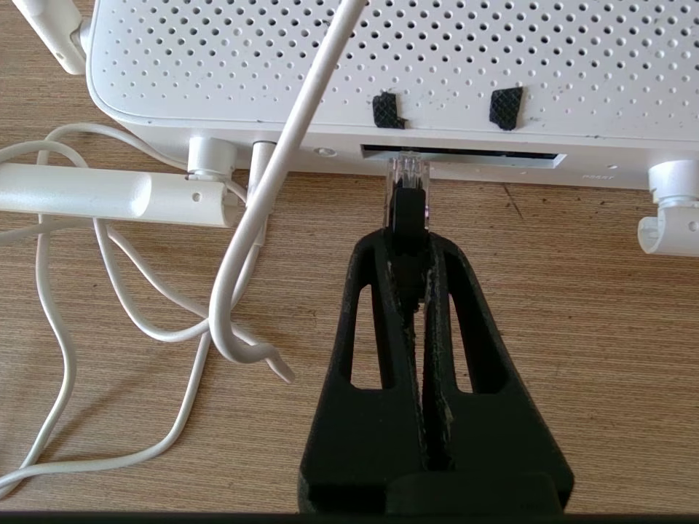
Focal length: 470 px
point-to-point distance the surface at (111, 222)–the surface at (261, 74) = 9.0 cm
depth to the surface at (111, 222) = 18.8 cm
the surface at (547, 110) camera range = 13.3 cm
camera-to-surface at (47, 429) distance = 17.5 cm
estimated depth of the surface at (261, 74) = 14.3 cm
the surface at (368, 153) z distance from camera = 15.7 cm
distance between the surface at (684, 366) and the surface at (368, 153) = 12.1 cm
